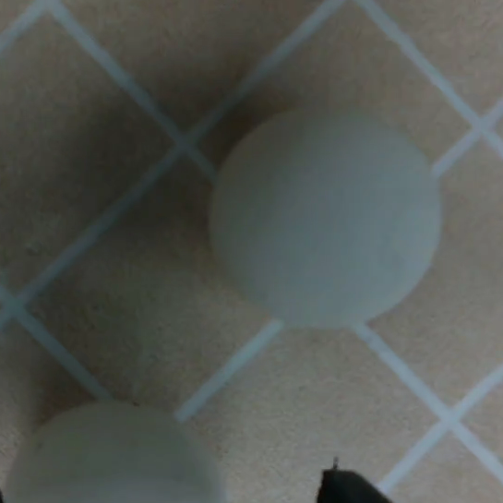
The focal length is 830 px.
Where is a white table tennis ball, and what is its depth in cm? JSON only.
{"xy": [328, 195], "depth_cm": 13.3}
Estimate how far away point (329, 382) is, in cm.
17.0
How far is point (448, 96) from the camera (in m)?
0.172
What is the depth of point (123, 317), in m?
0.165
